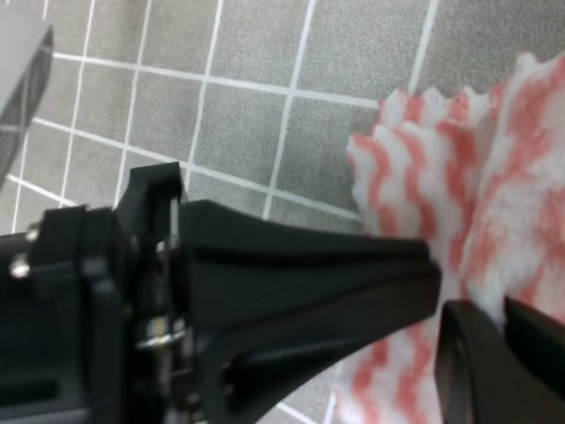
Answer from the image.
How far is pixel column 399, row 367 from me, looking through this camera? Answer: About 161 mm.
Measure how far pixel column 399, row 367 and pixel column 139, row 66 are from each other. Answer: About 182 mm.
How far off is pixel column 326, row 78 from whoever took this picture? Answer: About 192 mm.
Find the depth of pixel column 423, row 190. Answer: About 154 mm.
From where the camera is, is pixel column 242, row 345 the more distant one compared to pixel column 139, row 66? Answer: No.
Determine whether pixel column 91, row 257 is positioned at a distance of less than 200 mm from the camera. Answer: Yes.
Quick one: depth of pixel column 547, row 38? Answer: About 148 mm.
